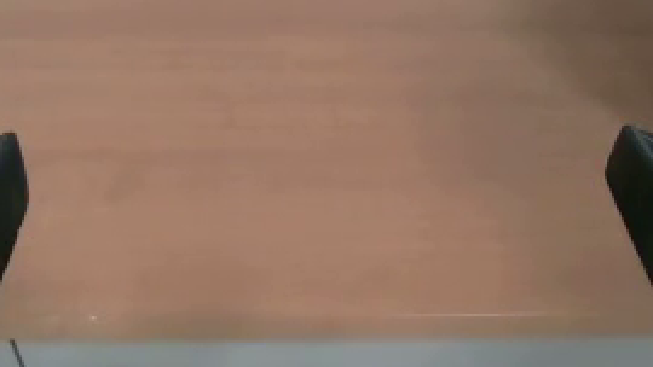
Taking depth into account, pixel (180, 223) and pixel (460, 10) are 28.4 cm apart.
Seen from the camera, pixel (281, 348) lies at a depth of 38.5 cm.
Looking through the camera, pixel (180, 223) is about 41.3 cm away.
Pixel (366, 358) and pixel (526, 175) are 14.2 cm apart.
From the lens, pixel (460, 10) is about 58.0 cm away.
The camera is separated from pixel (366, 358) by 40.1 cm.
The camera's distance to pixel (303, 165) comes out to 45.1 cm.
